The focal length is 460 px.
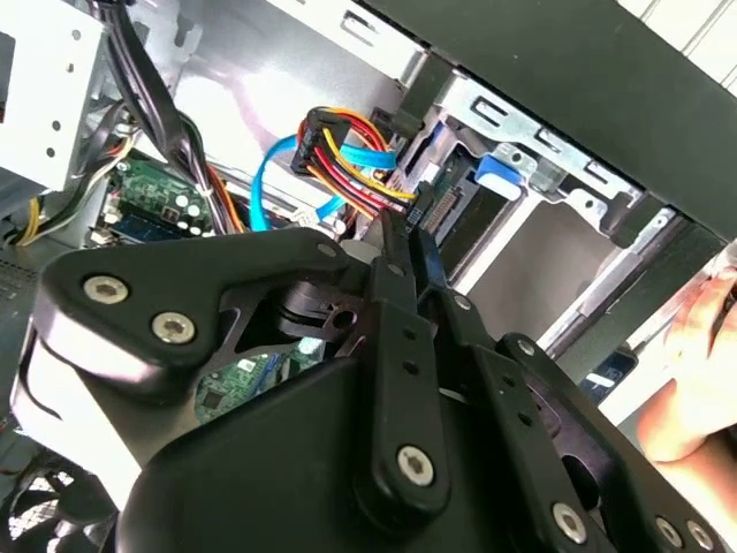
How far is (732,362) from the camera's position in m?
0.361

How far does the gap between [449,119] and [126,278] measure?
0.151 meters

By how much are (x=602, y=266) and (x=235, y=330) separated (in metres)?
0.152

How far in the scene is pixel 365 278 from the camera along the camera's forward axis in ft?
0.397

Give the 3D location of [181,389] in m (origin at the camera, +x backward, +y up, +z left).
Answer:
(-0.069, -0.018, 0.028)

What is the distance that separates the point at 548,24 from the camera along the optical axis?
128mm

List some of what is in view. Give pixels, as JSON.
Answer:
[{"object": "flat blue ribbon cable", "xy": [257, 201]}]

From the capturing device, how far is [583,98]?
5.43 inches

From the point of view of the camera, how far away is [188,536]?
0.165 ft

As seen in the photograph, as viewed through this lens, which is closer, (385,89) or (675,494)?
(675,494)

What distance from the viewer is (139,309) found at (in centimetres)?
7.0

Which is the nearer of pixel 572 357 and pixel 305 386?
pixel 305 386

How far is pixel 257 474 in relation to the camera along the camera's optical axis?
61 millimetres

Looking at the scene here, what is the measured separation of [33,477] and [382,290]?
365 millimetres

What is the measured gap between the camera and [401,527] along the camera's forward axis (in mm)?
61

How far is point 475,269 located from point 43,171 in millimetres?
164

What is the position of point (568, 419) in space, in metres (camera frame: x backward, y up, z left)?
(-0.102, -0.033, -0.045)

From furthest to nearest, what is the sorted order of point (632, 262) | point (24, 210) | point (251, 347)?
point (24, 210), point (632, 262), point (251, 347)
